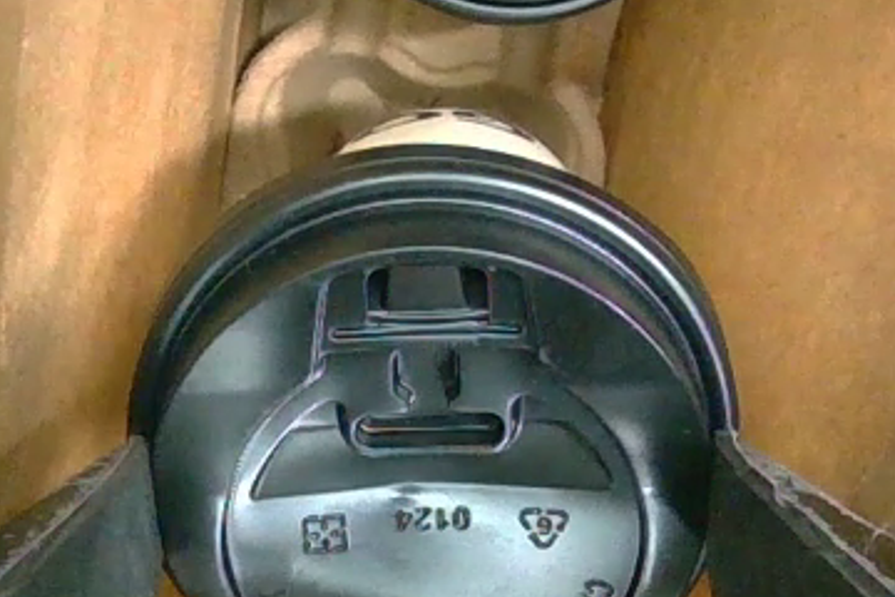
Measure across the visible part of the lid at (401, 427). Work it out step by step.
Real size: about 7.7 cm
Edges: (140, 367), (704, 497)
Apparent size = sqrt((704 - 140)^2 + (497 - 367)^2) = 579 px
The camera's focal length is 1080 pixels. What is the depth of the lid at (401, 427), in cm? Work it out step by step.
Distance from the camera = focal length * real size / apparent size = 1080 * 7.7 / 579 = 14.4 cm
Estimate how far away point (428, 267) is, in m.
0.134
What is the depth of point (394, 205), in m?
0.137
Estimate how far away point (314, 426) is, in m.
0.139
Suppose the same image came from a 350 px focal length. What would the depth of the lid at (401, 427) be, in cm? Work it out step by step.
Distance from the camera = focal length * real size / apparent size = 350 * 7.7 / 579 = 4.7 cm
